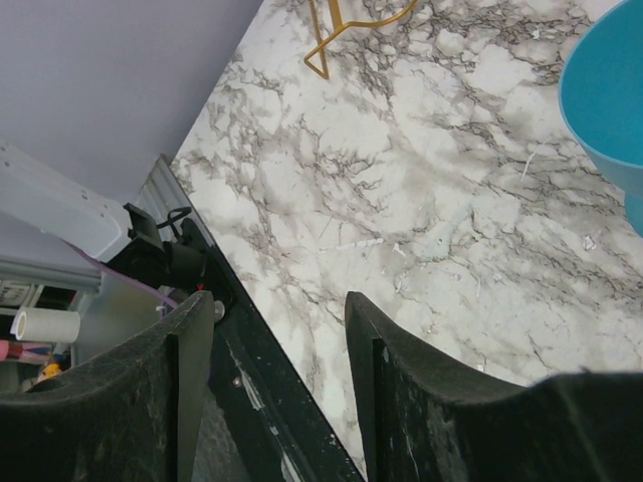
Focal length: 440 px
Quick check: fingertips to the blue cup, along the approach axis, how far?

About 11.4 cm.

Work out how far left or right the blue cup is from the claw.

17.0 cm right.

